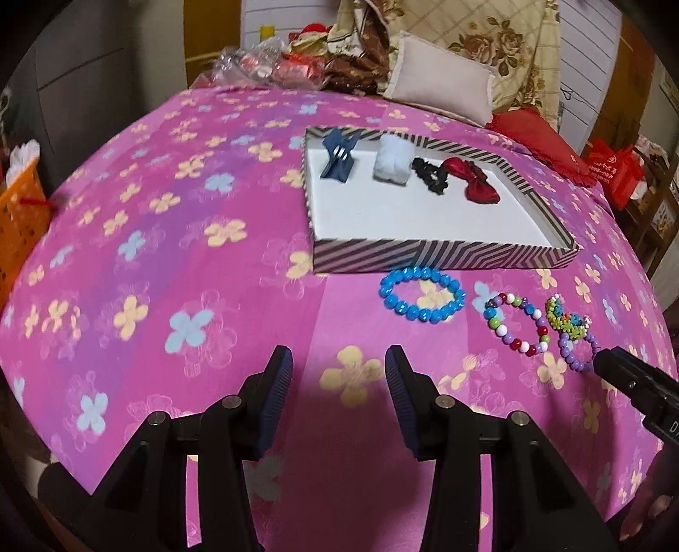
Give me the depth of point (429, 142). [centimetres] 33.0 centimetres
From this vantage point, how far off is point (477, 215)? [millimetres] 278 millimetres
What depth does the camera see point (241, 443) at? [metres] 0.062 metres
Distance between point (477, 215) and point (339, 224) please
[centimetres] 17.5 centimetres
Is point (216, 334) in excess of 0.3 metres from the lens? no
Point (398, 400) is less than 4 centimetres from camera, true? no
